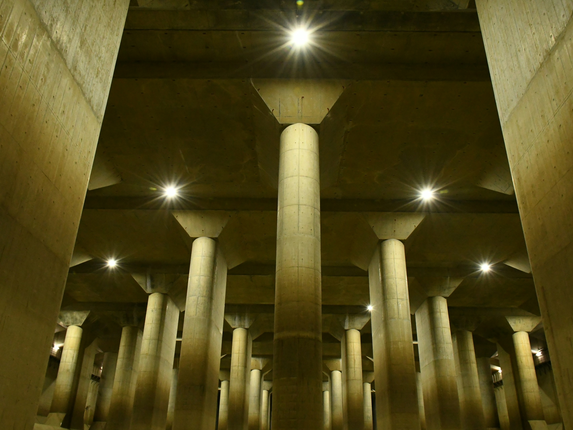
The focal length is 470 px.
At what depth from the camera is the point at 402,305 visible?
17.8 meters

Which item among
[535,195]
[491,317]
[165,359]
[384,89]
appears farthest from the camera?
[491,317]

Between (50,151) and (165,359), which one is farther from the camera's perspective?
(165,359)

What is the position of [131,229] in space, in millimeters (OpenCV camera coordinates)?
(-7083, 671, 21426)

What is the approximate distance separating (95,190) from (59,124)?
41.6 ft

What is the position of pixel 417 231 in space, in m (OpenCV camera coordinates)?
(5.60, 0.70, 19.69)

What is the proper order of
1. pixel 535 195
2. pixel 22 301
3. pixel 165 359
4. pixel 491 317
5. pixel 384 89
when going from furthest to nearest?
pixel 491 317, pixel 165 359, pixel 384 89, pixel 535 195, pixel 22 301

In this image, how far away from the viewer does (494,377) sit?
172 ft

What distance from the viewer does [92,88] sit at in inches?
316

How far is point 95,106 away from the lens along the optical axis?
26.8ft

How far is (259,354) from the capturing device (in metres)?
41.9

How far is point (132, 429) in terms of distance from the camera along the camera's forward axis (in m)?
21.8

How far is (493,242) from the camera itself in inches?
849

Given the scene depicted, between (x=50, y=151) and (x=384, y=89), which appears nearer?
(x=50, y=151)

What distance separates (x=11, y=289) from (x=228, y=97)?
9407 mm

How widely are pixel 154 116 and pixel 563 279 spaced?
1233cm

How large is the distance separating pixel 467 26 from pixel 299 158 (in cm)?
539

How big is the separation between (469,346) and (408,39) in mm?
23972

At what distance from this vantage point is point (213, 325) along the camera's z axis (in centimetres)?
1839

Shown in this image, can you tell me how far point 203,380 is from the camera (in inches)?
677

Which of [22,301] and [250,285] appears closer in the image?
[22,301]

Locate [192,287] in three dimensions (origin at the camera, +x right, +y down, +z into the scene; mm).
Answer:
(-3646, 2836, 18170)

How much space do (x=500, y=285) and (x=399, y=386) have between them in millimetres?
12957
